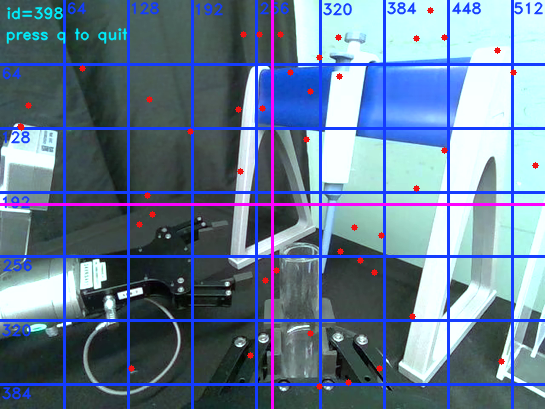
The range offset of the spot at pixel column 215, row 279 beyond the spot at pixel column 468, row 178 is twenty-four centimetres.
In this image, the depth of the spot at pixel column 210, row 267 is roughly fifty-one centimetres.
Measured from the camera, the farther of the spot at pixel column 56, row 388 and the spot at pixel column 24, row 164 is the spot at pixel column 56, row 388.
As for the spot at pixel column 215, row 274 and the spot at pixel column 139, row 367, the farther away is the spot at pixel column 215, row 274.
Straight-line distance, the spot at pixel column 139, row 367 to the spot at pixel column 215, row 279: sixteen centimetres.
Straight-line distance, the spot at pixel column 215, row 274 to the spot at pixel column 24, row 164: thirty-three centimetres.
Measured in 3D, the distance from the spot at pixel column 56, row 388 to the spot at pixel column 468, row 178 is forty-two centimetres.
